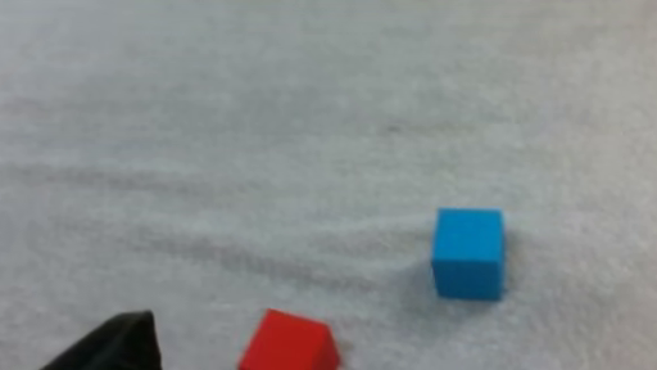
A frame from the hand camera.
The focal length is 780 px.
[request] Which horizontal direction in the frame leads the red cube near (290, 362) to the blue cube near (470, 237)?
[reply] right
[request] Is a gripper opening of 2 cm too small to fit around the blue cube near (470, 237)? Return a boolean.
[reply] true
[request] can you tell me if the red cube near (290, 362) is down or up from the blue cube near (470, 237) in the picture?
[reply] down
